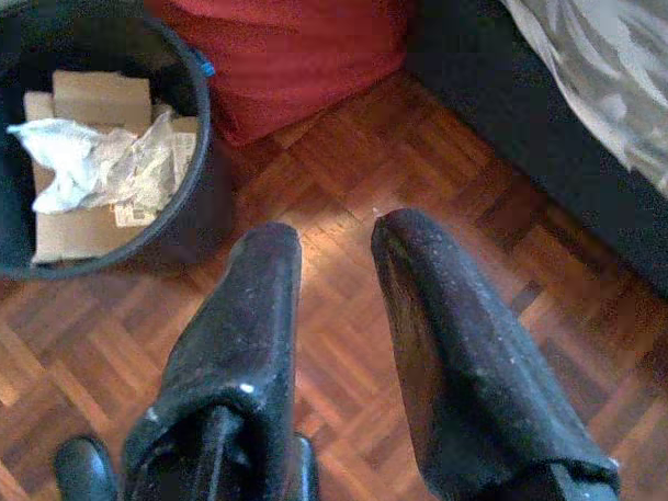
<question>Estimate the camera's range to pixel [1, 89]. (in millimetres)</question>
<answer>491 mm, roughly.</answer>
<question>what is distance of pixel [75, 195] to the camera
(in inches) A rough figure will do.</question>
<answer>Looks like 21 in.</answer>
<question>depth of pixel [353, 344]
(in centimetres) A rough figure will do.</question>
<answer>Pixel [353, 344] sits about 67 cm away.</answer>
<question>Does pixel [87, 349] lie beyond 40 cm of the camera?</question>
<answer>yep</answer>
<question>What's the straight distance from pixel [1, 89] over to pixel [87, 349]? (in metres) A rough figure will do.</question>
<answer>Close to 0.37 m.</answer>
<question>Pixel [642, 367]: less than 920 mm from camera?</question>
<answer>yep</answer>
